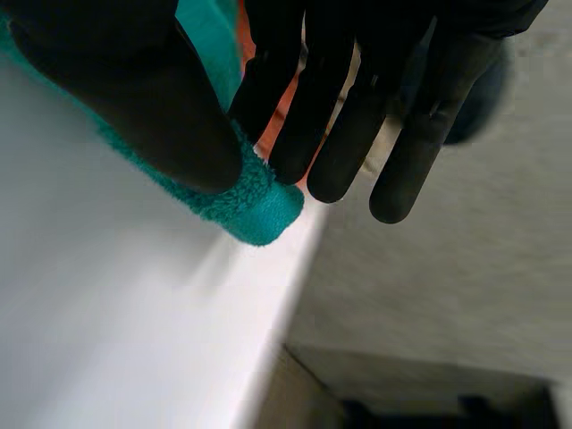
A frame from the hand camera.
depth at the surface at column 343, row 360: 128.2 centimeters
range the surface at column 101, row 215 to the surface at column 431, row 269: 86.6 centimeters
Euclidean the surface at column 343, row 360–the surface at column 478, row 172: 87.0 centimeters
measured depth of the surface at column 508, row 243: 77.2 centimeters
nearer the camera, the surface at column 352, row 363 or the surface at column 504, row 289: The surface at column 504, row 289
the surface at column 478, row 172 depth value: 69.8 centimeters
